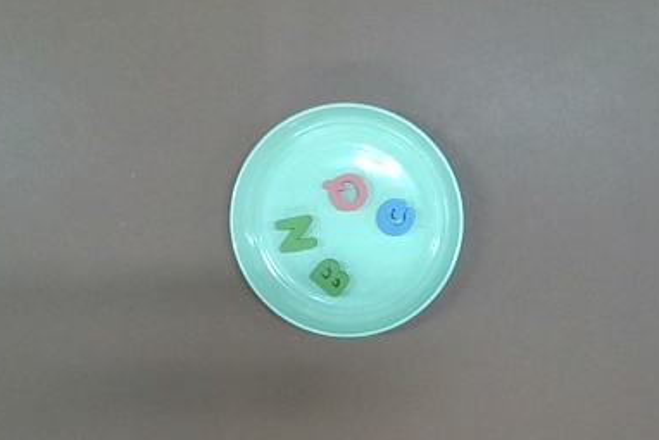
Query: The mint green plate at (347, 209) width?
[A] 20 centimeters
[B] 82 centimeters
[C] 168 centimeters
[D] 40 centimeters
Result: A
